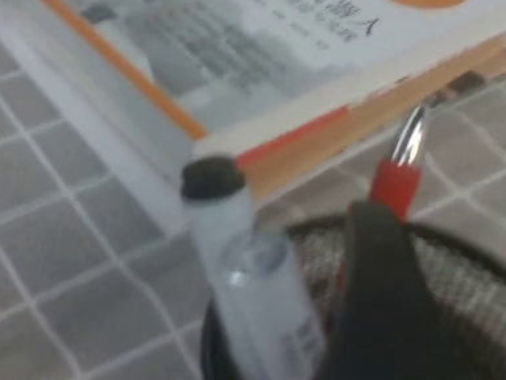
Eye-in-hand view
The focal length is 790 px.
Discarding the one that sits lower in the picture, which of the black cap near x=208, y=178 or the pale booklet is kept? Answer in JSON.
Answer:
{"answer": "the pale booklet"}
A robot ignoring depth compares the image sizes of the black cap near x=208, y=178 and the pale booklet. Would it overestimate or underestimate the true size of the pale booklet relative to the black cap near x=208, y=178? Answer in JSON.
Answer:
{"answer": "underestimate"}
